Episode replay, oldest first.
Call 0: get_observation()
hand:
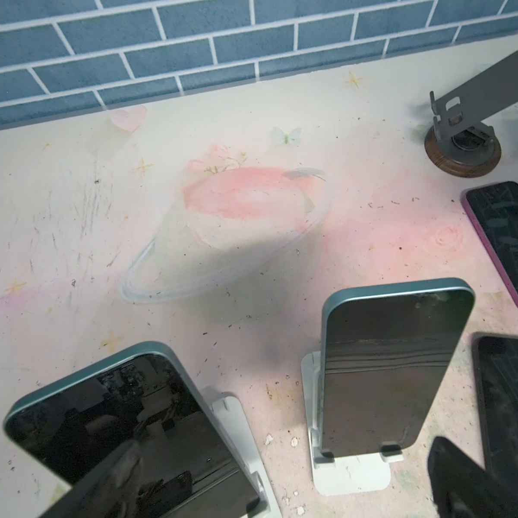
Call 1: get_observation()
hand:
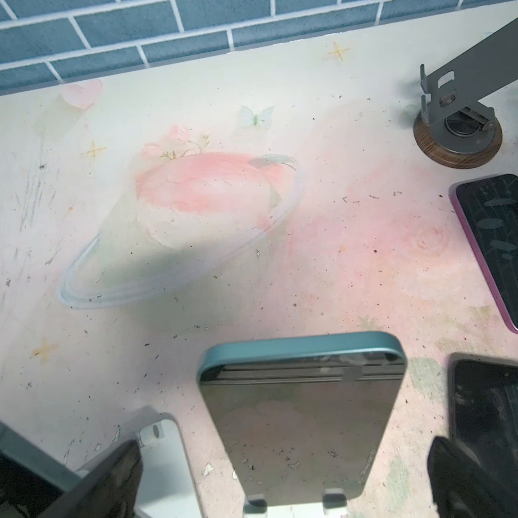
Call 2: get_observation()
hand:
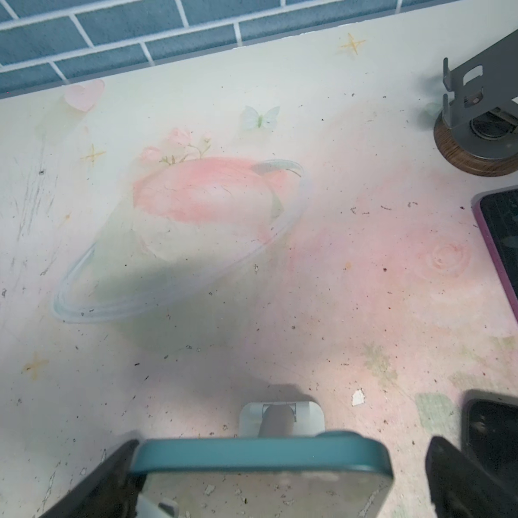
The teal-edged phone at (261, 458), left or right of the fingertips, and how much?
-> Left by 5 millimetres
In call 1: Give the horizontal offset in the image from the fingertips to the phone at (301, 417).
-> Right by 8 millimetres
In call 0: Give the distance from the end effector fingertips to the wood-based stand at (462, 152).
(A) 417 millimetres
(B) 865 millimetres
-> A
